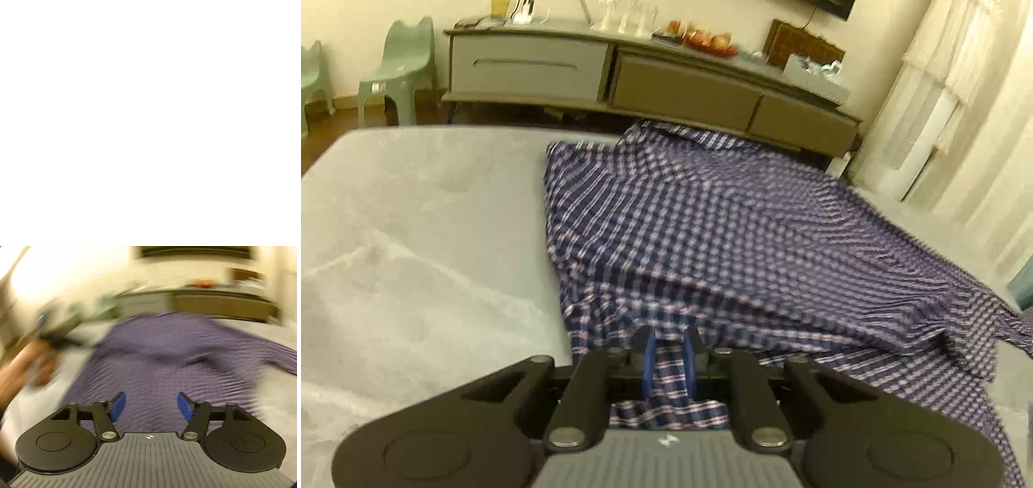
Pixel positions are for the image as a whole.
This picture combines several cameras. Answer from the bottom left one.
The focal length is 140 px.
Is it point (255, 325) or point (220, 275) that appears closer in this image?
point (255, 325)

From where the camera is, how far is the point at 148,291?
1.310m

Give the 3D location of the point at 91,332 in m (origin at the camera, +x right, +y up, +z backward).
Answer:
(-0.309, 0.193, -0.639)

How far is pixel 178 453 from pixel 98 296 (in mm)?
2243

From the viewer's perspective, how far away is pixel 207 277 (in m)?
1.221

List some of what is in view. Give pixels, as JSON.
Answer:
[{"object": "shirt", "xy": [167, 357]}]

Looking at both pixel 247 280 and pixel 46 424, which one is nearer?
pixel 46 424

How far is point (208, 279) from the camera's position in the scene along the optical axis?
1.233 meters

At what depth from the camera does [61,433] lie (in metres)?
0.055

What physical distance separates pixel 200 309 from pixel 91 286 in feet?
5.354

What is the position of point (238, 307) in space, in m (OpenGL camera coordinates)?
(0.852, 0.615, -1.051)

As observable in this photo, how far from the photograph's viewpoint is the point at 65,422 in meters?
0.063

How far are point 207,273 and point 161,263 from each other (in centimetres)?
54.2

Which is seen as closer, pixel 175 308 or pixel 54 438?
pixel 54 438

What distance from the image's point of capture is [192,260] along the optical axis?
1.141 meters

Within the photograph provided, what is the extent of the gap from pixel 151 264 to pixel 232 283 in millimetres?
989

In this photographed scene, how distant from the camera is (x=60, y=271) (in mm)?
1547

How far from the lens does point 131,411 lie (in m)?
0.246
